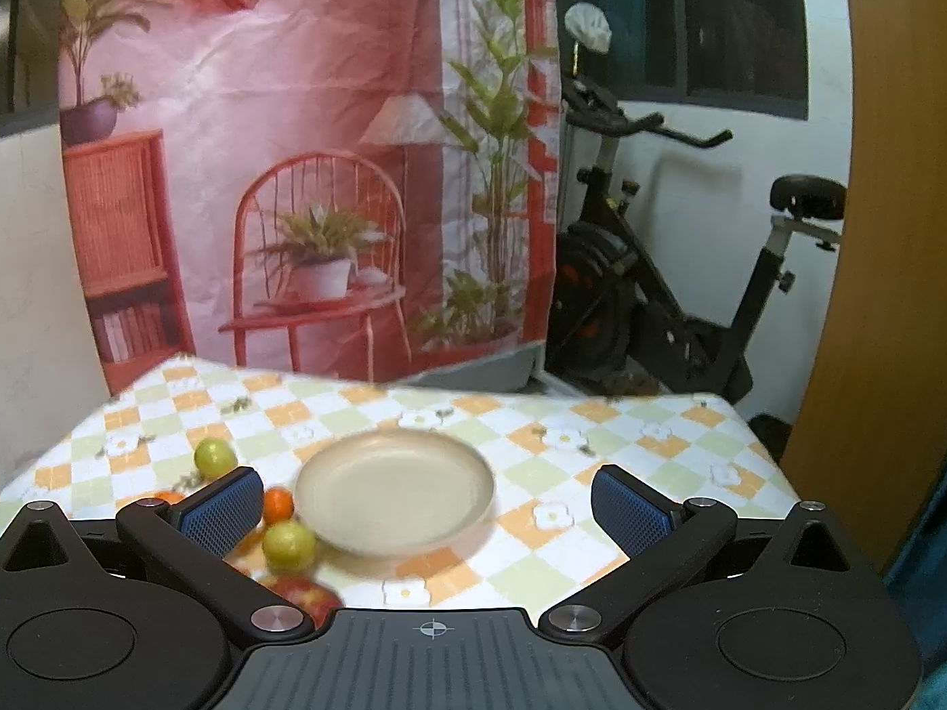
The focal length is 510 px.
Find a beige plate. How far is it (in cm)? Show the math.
Location: (391, 491)
Edge pixels: (296, 507), (492, 477)
Size in pixels = √((492 − 296)² + (507 − 477)²) = 198 px
Actual size ≈ 19.4 cm
Distance = focal length × actual size ÷ size in pixels = 510 × 19.4 ÷ 198 = 50.0 cm
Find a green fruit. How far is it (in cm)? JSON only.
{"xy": [290, 546], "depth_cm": 38.8}
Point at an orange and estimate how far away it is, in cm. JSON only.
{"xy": [279, 500], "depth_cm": 44.5}
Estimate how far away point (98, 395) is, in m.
1.166
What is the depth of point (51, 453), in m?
0.530
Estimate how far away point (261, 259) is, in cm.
103.2
